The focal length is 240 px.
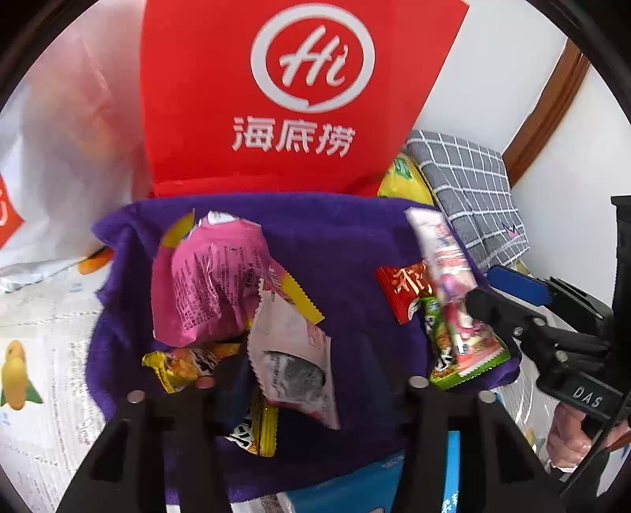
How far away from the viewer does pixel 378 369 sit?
88 mm

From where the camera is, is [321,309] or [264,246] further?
[321,309]

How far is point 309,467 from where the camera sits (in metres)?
0.114

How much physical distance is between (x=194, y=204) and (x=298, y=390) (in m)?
0.154

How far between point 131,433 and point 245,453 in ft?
0.280

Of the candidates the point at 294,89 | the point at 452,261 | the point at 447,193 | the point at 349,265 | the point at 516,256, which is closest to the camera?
the point at 294,89

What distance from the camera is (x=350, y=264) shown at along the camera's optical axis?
0.214 metres

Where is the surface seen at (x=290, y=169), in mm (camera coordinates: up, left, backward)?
(86, 16, -186)

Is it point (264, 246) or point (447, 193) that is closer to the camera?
point (264, 246)

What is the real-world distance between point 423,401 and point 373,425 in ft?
0.321

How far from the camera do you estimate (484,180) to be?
1.094ft

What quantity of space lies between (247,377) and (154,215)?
0.144 meters

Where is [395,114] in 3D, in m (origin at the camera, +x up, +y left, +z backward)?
(0.133, -0.071, -0.161)

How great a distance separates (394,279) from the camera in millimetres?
204

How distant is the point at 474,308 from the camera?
121 mm

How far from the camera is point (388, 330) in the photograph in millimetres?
186

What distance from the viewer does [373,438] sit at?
13.4cm
